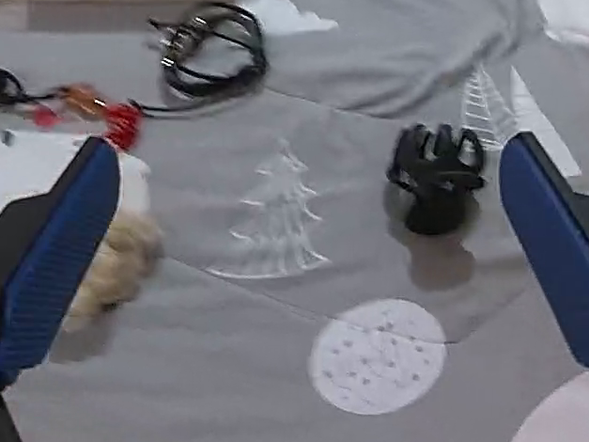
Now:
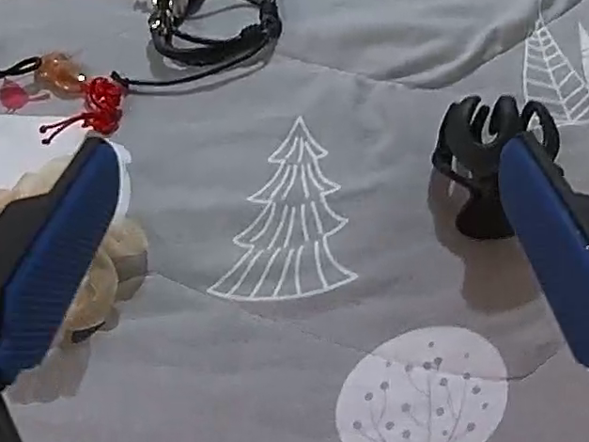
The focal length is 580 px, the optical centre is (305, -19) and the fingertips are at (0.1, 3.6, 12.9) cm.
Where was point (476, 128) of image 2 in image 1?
[422, 149]
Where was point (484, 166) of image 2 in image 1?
[427, 178]
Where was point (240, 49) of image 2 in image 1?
[235, 84]
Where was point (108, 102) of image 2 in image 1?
[128, 123]
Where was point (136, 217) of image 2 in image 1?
[154, 214]
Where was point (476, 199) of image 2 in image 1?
[419, 203]
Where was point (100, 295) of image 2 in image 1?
[126, 273]
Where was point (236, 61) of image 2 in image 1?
[232, 93]
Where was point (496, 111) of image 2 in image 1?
[438, 136]
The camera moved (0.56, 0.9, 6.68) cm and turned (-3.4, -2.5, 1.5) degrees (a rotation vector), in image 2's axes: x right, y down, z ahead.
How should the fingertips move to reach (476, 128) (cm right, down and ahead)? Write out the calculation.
In image 1: (422, 149)
Lens distortion: too large to triangulate
Depth by eye ≈ 20.5 cm
Right of the camera ≈ 6.4 cm
Down from the camera ≈ 5.5 cm
Offset = (right, down, depth) - fingertips = (6.4, 5.5, 20.5) - (0.1, 3.6, 12.9) = (6.3, 1.9, 7.6) cm
Between the fingers? no
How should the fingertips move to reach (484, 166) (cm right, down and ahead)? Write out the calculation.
In image 1: (427, 178)
Lens distortion: too large to triangulate
Depth by eye ≈ 19.1 cm
Right of the camera ≈ 6.3 cm
Down from the camera ≈ 6.6 cm
Offset = (right, down, depth) - fingertips = (6.3, 6.6, 19.1) - (0.1, 3.6, 12.9) = (6.2, 3.0, 6.2) cm
Between the fingers? no
